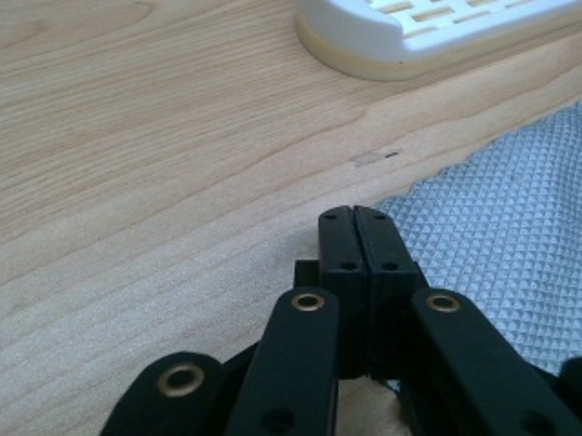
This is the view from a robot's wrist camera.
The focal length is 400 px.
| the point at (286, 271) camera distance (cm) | 11.3 |
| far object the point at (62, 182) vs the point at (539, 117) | point at (539, 117) |
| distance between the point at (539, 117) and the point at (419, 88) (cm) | 5.0 |
